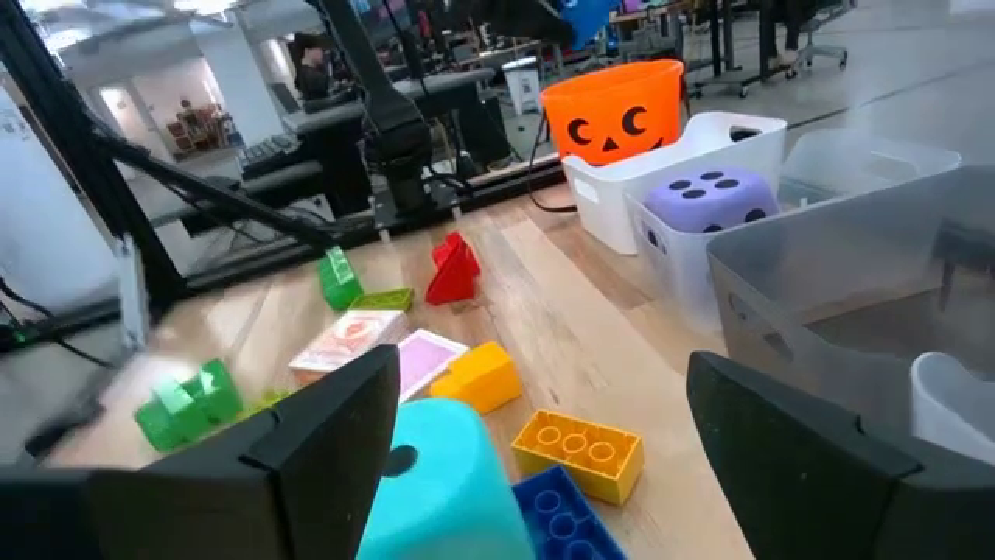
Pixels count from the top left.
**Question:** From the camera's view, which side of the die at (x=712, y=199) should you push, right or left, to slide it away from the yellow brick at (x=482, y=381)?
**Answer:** left

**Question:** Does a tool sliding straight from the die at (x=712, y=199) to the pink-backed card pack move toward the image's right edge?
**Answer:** no

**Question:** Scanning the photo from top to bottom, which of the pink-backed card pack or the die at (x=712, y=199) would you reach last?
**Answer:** the pink-backed card pack

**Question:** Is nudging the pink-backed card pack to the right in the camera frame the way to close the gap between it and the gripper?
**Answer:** yes

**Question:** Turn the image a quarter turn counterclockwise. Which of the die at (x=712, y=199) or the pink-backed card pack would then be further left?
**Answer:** the die

